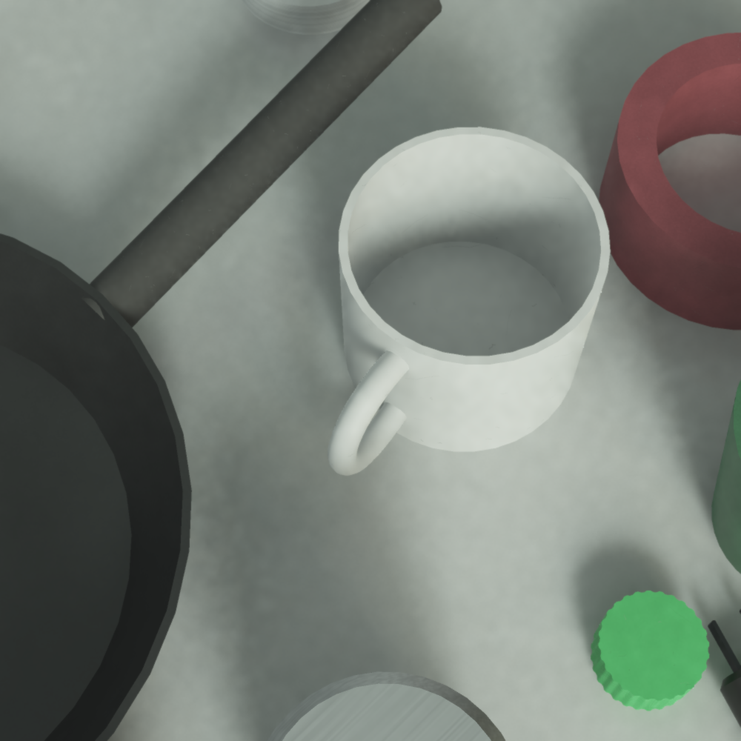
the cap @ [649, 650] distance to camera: 46.2 cm
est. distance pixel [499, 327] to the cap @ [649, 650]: 13.7 cm
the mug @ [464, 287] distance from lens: 53.6 cm
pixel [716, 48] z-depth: 52.7 cm
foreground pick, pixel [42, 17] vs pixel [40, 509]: pixel [40, 509]
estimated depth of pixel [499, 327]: 52.8 cm
